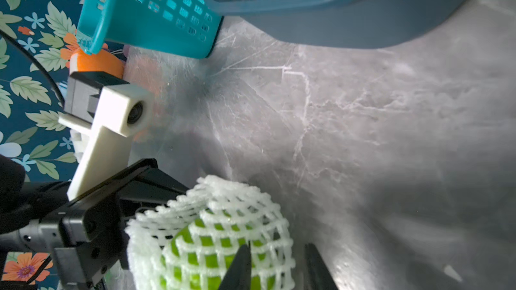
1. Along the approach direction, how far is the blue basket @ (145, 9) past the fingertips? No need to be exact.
15 centimetres
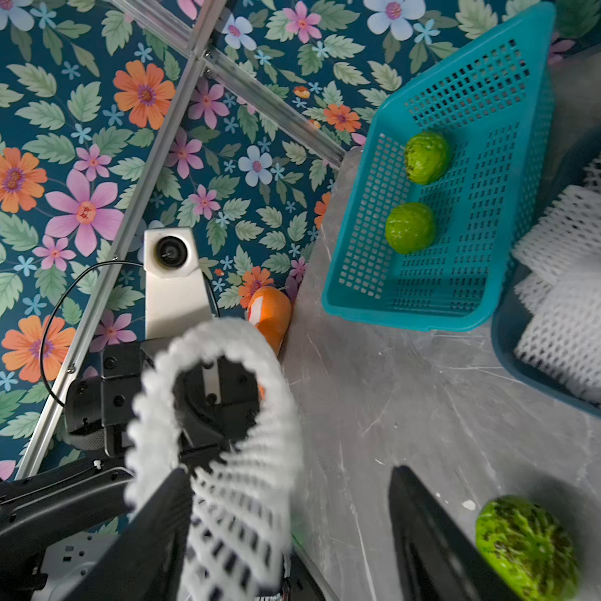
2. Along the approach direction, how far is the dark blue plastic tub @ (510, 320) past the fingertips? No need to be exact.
22 centimetres
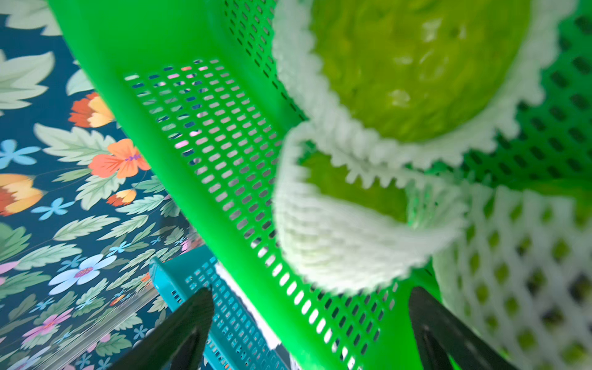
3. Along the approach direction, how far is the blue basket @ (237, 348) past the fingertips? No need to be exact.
10 centimetres
